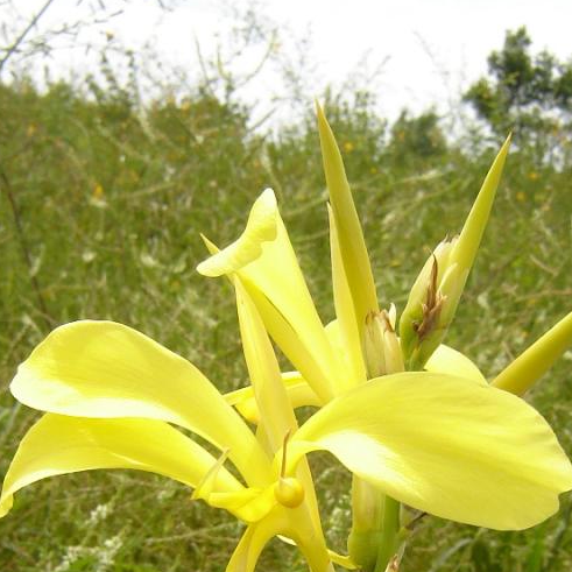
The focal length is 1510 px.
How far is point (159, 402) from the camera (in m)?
0.418
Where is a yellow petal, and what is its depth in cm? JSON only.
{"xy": [445, 449], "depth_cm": 38.3}
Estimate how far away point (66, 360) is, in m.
0.412
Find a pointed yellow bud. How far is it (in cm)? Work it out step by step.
Pixel: (346, 226)
Edge pixels: (318, 104), (361, 333)
Apparent size = sqrt((361 - 318)^2 + (333 - 104)^2) = 233 px
Actual size: about 6.8 cm
Depth = focal length * actual size / apparent size = 1510 * 6.8 / 233 = 44.1 cm
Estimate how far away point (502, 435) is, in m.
0.375
